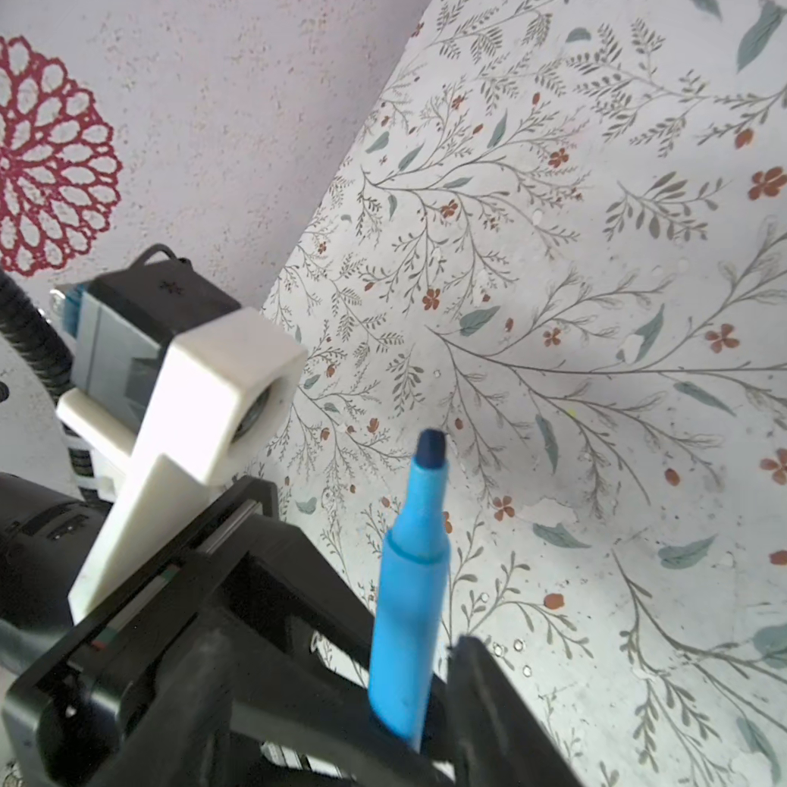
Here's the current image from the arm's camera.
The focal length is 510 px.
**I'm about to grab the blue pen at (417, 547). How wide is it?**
1.4 cm

